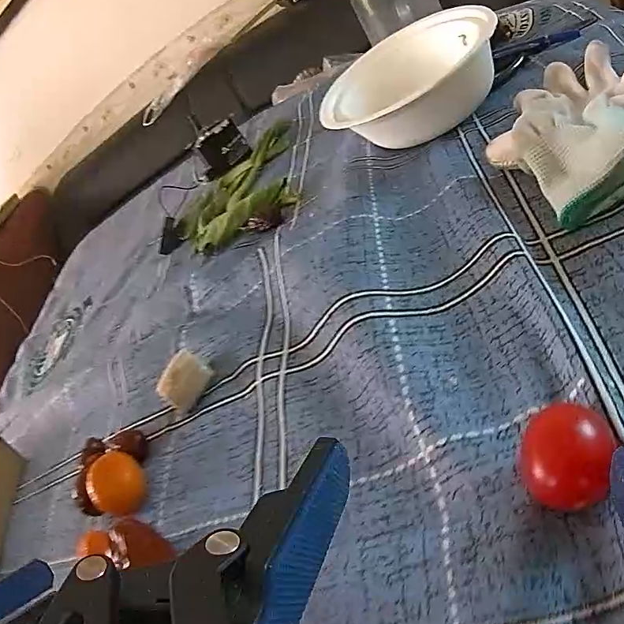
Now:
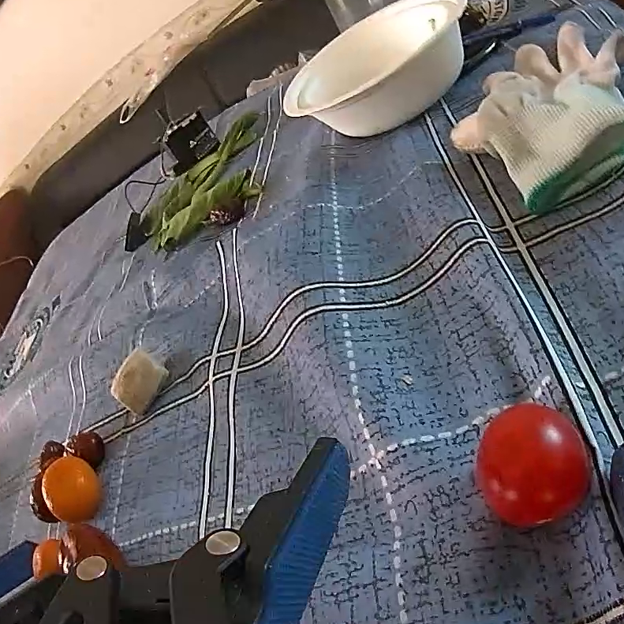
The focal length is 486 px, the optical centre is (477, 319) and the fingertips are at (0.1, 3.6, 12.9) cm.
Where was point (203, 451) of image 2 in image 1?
[253, 447]
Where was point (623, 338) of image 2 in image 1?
out of view
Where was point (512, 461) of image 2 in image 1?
[551, 454]
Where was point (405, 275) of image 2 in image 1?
[446, 284]
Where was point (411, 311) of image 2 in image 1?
[454, 318]
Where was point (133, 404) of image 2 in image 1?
[179, 402]
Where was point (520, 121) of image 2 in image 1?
[552, 140]
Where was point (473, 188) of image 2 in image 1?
[508, 202]
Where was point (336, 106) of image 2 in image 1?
[374, 121]
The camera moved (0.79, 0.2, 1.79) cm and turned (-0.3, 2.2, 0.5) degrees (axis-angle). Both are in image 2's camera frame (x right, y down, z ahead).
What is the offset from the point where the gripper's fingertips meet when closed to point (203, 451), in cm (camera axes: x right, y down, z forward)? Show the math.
Same point in image 1: (253, 447)
Lens distortion: too large to triangulate
Estimated depth ≈ 18.3 cm
Right of the camera ≈ -12.0 cm
Down from the camera ≈ 5.8 cm
Offset = (right, down, depth) - fingertips = (-12.0, 5.8, 18.3) - (0.1, 3.6, 12.9) = (-12.1, 2.2, 5.4) cm
Between the fingers? no
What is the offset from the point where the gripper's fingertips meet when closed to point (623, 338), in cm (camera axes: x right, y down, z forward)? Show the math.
Same point in image 1: out of view, so can't triangulate
Estimated depth ≈ 15.0 cm
Right of the camera ≈ 4.7 cm
Down from the camera ≈ 0.6 cm
Offset = (right, down, depth) - fingertips = (4.7, 0.6, 15.0) - (0.1, 3.6, 12.9) = (4.6, -3.0, 2.1) cm
Between the fingers? no
